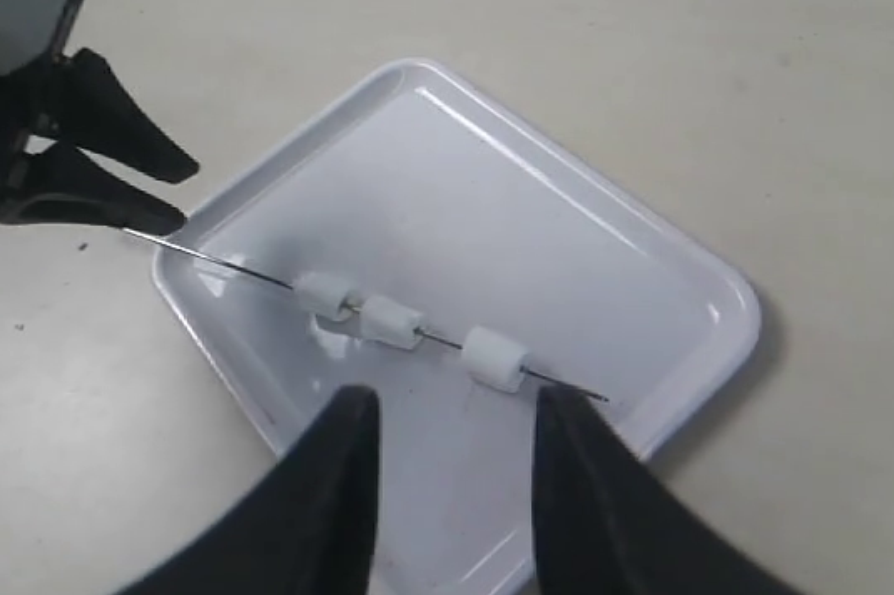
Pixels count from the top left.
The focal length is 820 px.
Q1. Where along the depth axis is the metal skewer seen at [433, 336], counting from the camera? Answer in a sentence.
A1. In this image, the depth of the metal skewer seen at [433, 336] is roughly 36.7cm.

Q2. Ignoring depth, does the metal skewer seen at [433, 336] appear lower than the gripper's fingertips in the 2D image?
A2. No.

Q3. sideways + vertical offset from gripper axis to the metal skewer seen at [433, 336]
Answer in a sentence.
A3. The in-plane displacement from the gripper axis to the metal skewer seen at [433, 336] amounts to 1.0cm to the left and 10.2cm down.

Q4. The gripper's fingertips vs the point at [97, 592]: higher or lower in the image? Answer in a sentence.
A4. The gripper's fingertips are higher in the image.

